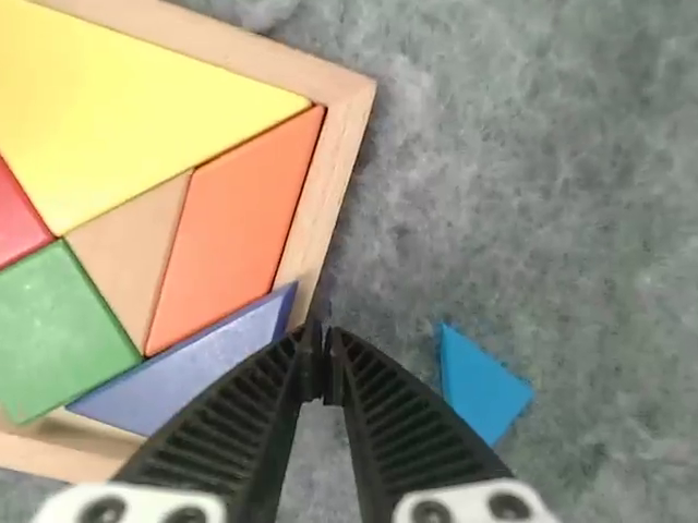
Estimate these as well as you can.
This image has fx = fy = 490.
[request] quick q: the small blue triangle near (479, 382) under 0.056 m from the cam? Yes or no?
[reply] no
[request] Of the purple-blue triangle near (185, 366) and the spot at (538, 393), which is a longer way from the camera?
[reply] the spot at (538, 393)
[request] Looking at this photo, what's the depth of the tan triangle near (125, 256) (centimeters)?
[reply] 12.1 cm
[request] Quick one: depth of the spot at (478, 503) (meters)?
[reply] 0.074 m
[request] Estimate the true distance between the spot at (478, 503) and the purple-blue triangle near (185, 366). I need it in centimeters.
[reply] 7.9 cm
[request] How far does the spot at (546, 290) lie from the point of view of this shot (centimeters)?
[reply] 14.0 cm
